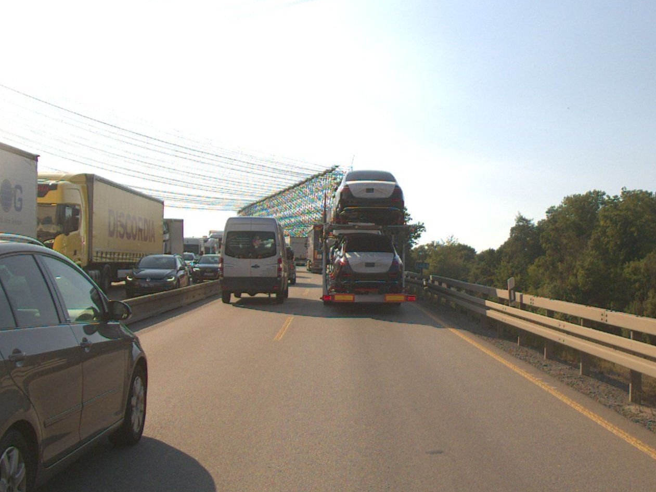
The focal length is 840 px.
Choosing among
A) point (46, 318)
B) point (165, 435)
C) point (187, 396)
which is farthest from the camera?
point (187, 396)

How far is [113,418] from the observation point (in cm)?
603

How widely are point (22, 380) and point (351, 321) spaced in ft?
52.3

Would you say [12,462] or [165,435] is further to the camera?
[165,435]

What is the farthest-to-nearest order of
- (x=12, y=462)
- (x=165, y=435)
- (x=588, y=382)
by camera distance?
(x=588, y=382), (x=165, y=435), (x=12, y=462)

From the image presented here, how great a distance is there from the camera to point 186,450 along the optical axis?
22.3 ft

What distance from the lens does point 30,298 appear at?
4.93 meters

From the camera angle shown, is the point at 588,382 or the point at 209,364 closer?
the point at 588,382

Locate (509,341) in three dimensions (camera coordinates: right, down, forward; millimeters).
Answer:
(3509, 1771, 16067)

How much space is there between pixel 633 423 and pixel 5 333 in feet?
18.9

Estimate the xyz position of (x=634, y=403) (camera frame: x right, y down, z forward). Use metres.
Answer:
(3.52, 1.73, 9.42)

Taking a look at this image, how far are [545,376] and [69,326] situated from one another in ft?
23.8

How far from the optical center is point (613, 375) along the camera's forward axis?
1270 centimetres

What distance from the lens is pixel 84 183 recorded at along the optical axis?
94.2ft

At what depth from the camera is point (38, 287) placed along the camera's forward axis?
16.6 feet

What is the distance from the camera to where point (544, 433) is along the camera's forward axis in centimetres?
741

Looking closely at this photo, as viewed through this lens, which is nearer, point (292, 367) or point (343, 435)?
point (343, 435)

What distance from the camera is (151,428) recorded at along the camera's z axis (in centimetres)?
755

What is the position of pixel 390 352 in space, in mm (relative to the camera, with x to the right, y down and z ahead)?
(1035, 1665, 13765)

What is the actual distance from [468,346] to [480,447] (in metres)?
7.88

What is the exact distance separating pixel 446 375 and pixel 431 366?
978 mm

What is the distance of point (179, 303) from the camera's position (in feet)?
79.3

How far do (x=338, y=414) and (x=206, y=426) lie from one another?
1.34 m
